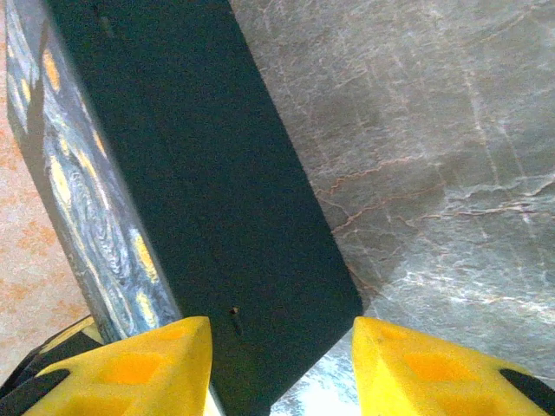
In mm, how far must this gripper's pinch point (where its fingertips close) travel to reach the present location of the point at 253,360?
26

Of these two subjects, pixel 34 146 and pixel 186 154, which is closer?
pixel 186 154

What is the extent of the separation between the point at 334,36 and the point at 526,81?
6.2 centimetres

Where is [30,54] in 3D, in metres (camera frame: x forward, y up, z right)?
(0.124, 0.056, -0.093)

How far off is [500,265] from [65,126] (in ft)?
0.508

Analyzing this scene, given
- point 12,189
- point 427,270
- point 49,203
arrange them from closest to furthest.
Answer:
point 427,270, point 49,203, point 12,189

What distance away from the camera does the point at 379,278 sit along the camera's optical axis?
0.137 metres

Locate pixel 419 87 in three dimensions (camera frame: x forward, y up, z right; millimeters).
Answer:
(105, 37, 43)

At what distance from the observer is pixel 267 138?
14.2cm

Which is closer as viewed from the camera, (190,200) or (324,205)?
(190,200)

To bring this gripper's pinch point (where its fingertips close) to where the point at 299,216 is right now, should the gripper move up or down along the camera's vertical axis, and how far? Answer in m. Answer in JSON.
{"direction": "up", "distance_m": 0.031}

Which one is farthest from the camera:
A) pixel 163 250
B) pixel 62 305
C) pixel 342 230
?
pixel 62 305

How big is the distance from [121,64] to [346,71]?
7.6 cm

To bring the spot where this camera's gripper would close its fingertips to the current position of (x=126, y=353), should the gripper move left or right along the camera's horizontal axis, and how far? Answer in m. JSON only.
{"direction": "left", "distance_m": 0.033}

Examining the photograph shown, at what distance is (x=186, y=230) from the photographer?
0.108 meters

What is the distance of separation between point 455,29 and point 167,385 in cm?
11.2

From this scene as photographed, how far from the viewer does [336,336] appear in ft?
0.444

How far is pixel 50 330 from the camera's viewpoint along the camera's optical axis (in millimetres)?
569

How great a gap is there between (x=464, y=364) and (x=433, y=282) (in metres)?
0.058

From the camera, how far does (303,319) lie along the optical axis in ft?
0.420

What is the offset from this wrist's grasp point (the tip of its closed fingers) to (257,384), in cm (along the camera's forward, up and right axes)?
(1.7, -2.4, -0.8)

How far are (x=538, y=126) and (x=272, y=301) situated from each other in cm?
9.5

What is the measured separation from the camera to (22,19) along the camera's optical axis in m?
0.119

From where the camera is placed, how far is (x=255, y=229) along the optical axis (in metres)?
0.125

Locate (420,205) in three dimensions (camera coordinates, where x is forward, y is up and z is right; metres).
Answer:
(0.116, 0.000, 0.048)

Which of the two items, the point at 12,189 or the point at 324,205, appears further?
the point at 12,189

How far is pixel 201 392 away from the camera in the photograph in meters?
0.083
